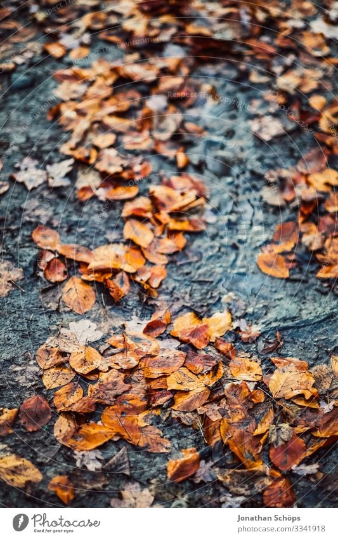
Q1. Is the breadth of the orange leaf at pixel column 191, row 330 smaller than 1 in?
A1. No

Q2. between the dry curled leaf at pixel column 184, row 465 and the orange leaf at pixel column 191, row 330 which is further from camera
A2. The orange leaf

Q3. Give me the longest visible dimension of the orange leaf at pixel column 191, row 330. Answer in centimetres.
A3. About 6.6 cm

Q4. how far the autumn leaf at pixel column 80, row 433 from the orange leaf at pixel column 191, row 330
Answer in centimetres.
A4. About 24.6 cm

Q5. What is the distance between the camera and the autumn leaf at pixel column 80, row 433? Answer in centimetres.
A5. About 85.7 cm

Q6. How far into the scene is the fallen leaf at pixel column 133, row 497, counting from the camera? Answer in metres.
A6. About 0.824 m

